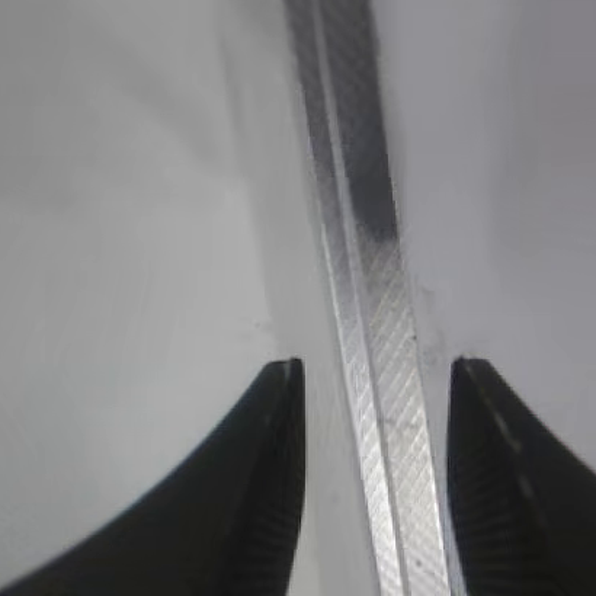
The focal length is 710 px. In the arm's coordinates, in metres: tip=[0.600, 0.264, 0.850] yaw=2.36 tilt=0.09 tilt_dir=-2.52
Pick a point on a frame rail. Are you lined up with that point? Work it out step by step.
Frame rail: pixel (365, 335)
Going straight down, the gripper lands at: (374, 319)
Offset right in the picture ≈ -0.002 m
Offset up in the picture ≈ -0.005 m
Picture right, in the arm's axes = (cos(yaw), sin(yaw)) = (cos(2.36), sin(2.36)) = (-0.710, 0.704)
Picture up, in the arm's axes = (-sin(yaw), cos(yaw)) = (-0.704, -0.710)
Move = offset right × picture right + offset up × picture up = -0.002 × (-0.710, 0.704) + (-0.005) × (-0.704, -0.710) = (0.005, 0.002) m
Target = tip + move = (0.600, 0.264) + (0.005, 0.002) = (0.605, 0.266) m
Length of the move = √(0.005² + 0.002²) = 0.005 m
Lined up (within 0.02 m)? 0.005 < 0.02, so yes
